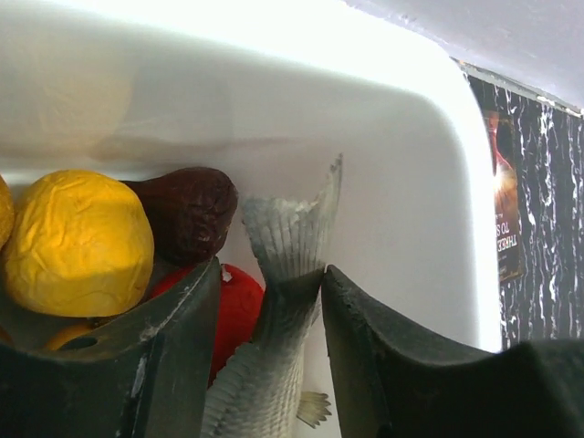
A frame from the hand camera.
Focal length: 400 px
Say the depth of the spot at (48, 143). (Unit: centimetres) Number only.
12.8

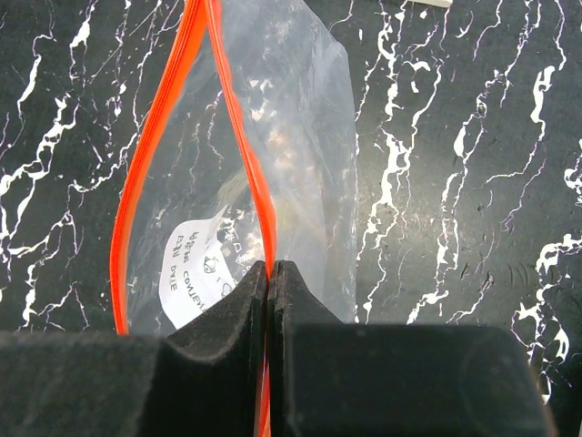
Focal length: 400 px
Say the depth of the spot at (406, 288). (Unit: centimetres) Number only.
34.6

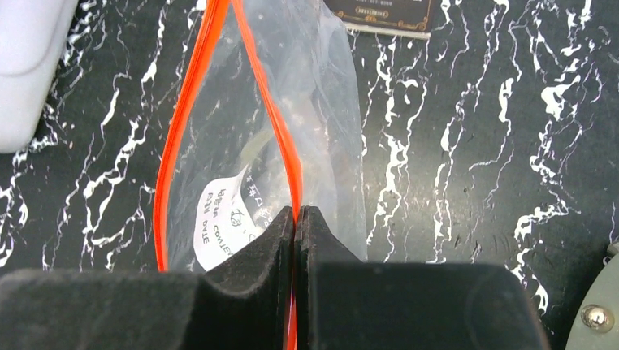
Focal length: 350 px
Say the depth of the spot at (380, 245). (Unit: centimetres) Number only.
38.8

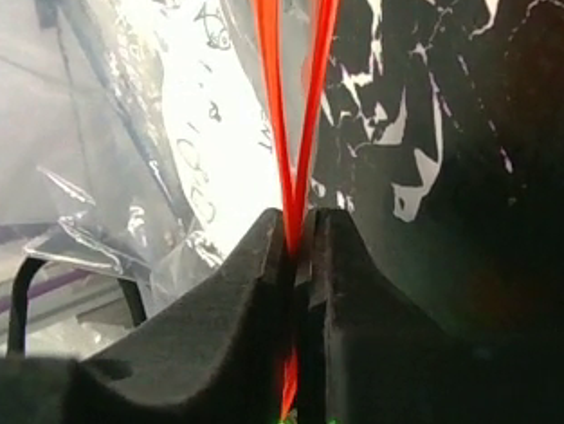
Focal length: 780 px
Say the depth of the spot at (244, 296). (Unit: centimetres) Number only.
10.2

